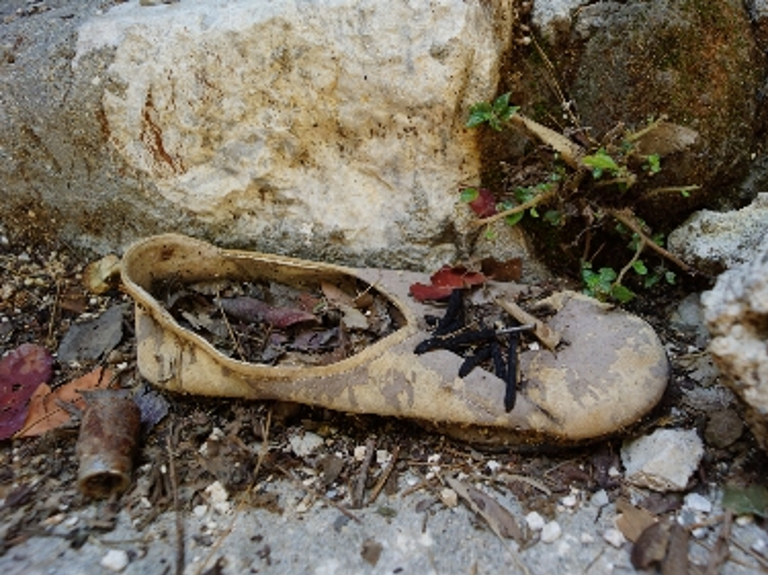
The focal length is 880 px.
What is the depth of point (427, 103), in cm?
43.7
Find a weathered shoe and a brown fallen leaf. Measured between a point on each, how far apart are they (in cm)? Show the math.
Weathered shoe: at (392, 367), depth: about 39.3 cm
Brown fallen leaf: at (54, 400), depth: about 42.1 cm
Offset across the image: about 16.4 cm
Depth offset = 42.1 - 39.3 = 2.8 cm
Total distance = sqrt(offset across the image^2 + depth offset^2) = sqrt(16.4^2 + 2.8^2) = 16.6 cm
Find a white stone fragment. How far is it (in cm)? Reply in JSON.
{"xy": [662, 459], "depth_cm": 37.4}
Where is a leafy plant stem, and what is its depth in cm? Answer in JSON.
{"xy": [648, 240], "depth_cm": 43.6}
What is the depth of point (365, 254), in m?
0.47
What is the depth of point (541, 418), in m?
0.38
